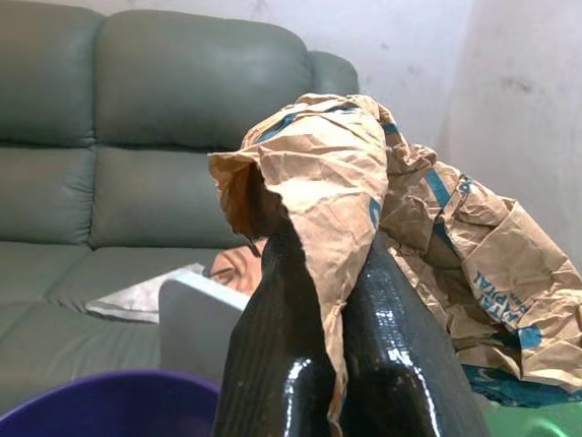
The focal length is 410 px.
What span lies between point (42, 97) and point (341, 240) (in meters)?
1.094

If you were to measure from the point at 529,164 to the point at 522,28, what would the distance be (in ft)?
1.154

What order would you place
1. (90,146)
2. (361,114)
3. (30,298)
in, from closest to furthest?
(361,114), (30,298), (90,146)

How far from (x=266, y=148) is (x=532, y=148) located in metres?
1.067

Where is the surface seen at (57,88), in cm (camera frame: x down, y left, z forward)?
(-30.3, 54.7, 94.9)

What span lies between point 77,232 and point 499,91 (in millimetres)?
1138

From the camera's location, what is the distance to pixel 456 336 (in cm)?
11.4

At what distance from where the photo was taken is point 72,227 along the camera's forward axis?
0.975m

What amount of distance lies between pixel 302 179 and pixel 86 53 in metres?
1.090

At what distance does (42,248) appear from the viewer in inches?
36.82

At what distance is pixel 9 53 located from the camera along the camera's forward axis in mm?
925

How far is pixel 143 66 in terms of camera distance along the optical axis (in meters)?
0.960

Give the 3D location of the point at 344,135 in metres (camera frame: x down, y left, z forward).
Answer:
(-0.019, -0.012, 0.093)

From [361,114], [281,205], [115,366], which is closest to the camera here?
[281,205]

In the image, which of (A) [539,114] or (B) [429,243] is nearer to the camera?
(B) [429,243]

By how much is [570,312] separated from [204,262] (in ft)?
2.849

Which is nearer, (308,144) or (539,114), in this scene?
(308,144)

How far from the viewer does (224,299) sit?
479 mm

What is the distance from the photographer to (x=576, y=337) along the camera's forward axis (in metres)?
0.104

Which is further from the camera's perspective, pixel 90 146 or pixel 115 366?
pixel 90 146

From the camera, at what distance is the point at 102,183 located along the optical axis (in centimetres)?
99.7

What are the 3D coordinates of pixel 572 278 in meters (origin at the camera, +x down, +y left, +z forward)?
(0.017, -0.077, 0.114)

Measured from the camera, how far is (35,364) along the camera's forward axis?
630 millimetres
